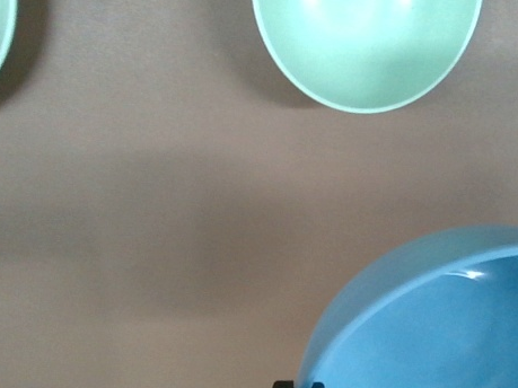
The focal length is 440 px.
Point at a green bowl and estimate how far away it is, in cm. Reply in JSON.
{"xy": [365, 46], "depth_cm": 29.7}
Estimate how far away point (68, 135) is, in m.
0.305
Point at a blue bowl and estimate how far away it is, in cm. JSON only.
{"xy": [510, 351], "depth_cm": 18.9}
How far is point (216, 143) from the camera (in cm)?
32.4
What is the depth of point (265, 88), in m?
0.312
